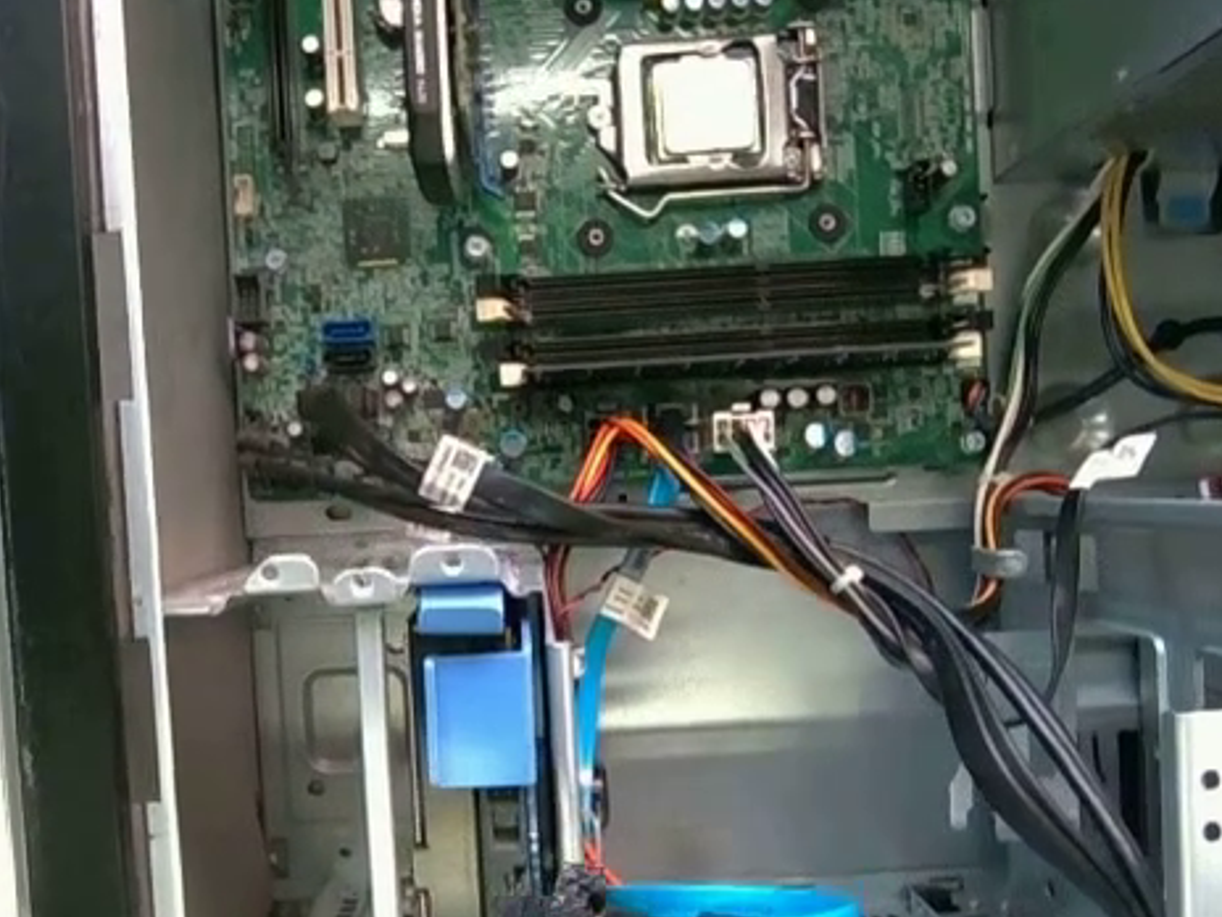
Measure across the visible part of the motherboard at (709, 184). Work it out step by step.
Physical size ≈ 24.8 cm
Endpoints: (230, 184), (981, 184)
Apparent size = 981 - 230 = 751 px
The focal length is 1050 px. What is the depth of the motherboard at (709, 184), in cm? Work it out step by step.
Depth = focal length * physical size / apparent size = 1050 * 24.8 / 751 = 34.7 cm
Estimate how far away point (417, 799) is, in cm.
21.3
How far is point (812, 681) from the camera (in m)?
0.366
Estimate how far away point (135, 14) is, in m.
0.275
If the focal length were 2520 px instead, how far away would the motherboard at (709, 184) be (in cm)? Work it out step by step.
Depth = focal length * physical size / apparent size = 2520 * 24.8 / 751 = 83.2 cm
